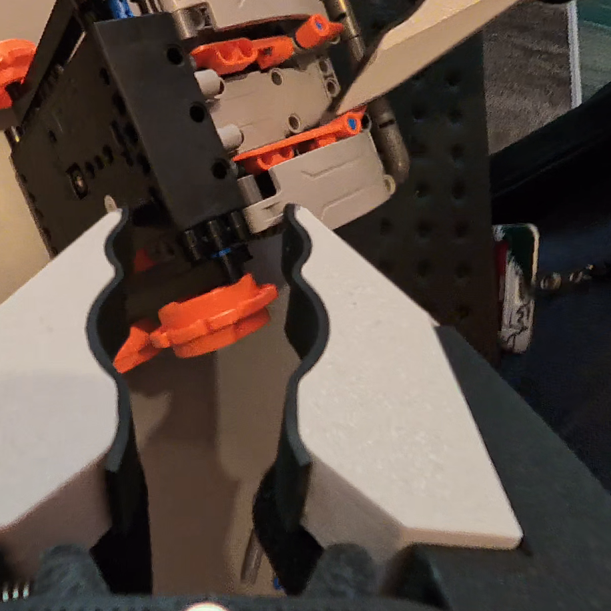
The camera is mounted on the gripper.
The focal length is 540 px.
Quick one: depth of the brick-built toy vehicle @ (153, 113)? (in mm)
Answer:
127 millimetres
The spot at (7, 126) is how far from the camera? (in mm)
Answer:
211 millimetres
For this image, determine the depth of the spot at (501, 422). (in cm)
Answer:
8.3 centimetres
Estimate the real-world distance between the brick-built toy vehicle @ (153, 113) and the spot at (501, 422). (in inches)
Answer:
4.0 inches
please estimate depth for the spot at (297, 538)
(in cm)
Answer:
27.1 centimetres
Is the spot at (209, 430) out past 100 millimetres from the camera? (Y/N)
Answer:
Y
